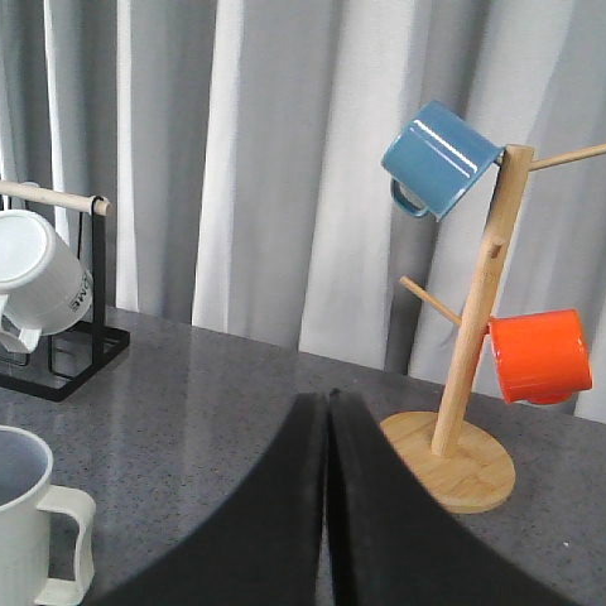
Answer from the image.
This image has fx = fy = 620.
Edge to edge, the cup at (x=434, y=160) spans nine centimetres.
